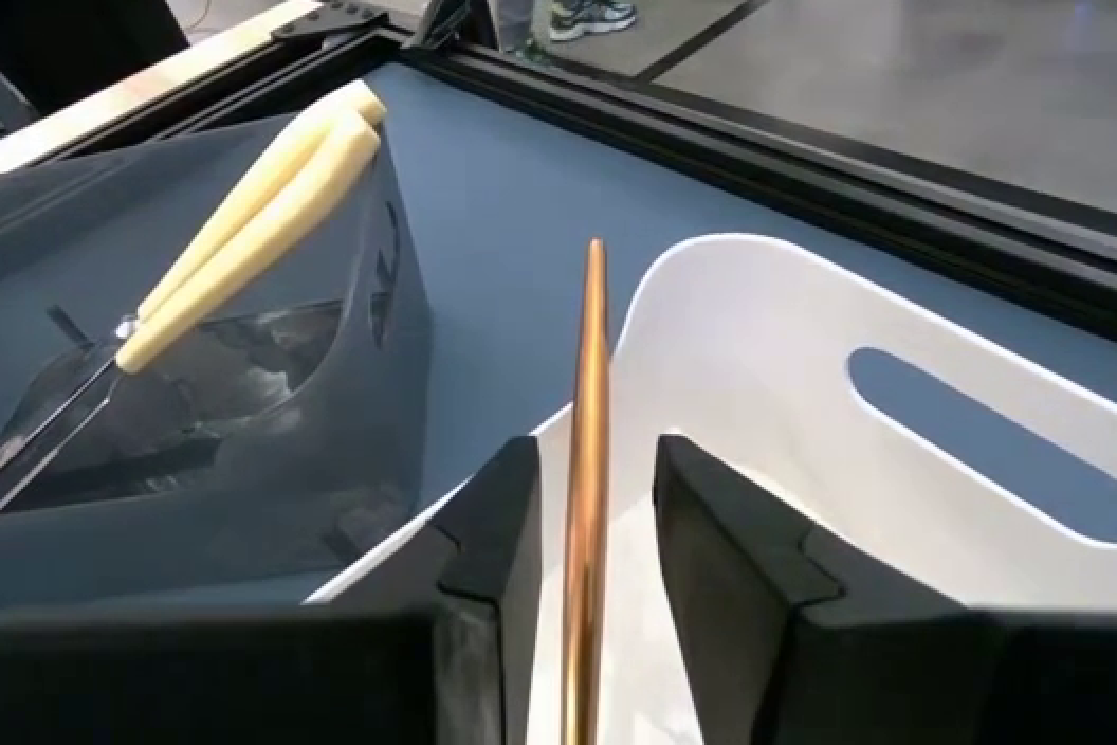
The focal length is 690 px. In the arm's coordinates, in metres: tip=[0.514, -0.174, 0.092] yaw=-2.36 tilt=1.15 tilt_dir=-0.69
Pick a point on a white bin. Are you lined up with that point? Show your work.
White bin: pixel (957, 511)
Going straight down, the gripper lands at: (651, 682)
Offset right in the image ≈ 0.071 m
Offset up in the image ≈ 0.018 m
Image right, in the arm's axes = (cos(yaw), sin(yaw)) = (cos(-2.36), sin(-2.36)) = (-0.710, -0.704)
Image up, in the arm's axes = (-sin(yaw), cos(yaw)) = (0.704, -0.710)
Move = offset right * image right + offset up * image up = 0.071 * (-0.710, -0.704) + 0.018 * (0.704, -0.710) = (-0.038, -0.063) m
Goal = tip + move = (0.514, -0.174) + (-0.038, -0.063) = (0.476, -0.237) m
Distance to move = sqrt((-0.038)^2 + (-0.063)^2) = 0.074 m
Lined up (within 0.02 m)? 0.074 >= 0.02, so no
